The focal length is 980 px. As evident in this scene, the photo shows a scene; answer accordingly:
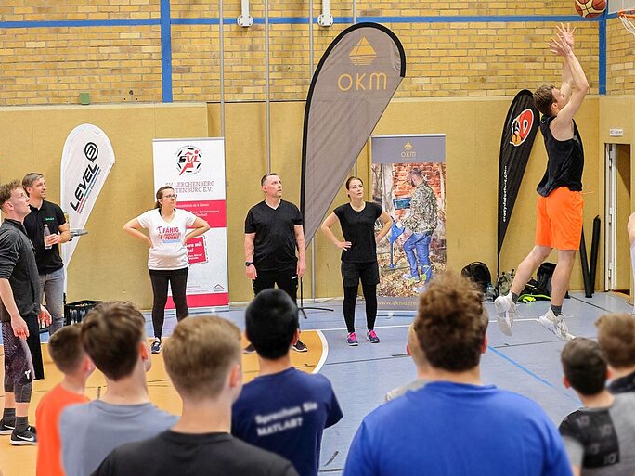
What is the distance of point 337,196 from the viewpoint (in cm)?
1216

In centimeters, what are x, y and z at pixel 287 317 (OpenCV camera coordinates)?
(-10, 27, 334)

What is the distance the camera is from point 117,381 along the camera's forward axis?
3.18m

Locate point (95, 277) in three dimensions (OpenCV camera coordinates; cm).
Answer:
(-271, 49, 1181)

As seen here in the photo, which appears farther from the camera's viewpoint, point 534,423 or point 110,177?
point 110,177

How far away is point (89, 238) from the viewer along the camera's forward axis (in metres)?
11.7

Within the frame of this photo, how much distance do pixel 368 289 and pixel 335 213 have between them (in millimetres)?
813

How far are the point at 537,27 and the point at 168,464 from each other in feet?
36.1

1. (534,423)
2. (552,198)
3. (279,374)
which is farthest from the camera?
(552,198)

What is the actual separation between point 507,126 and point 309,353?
4500mm

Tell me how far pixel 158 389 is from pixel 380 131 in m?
5.25

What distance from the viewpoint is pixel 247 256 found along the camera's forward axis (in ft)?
30.6

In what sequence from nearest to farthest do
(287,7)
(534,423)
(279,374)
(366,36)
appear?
(534,423) < (279,374) < (366,36) < (287,7)

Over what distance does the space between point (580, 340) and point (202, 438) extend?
161 centimetres

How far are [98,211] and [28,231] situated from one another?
3.64 meters

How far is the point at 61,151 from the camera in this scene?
11.5 m

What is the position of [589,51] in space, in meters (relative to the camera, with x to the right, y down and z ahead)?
(3.48, -2.39, 12.72)

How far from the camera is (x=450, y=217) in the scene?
12.5 m

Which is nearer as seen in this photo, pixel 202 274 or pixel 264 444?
pixel 264 444

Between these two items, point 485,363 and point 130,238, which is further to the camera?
point 130,238

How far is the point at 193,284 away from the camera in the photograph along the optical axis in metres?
11.4

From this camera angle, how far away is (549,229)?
8.38 m

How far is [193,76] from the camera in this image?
39.0 ft
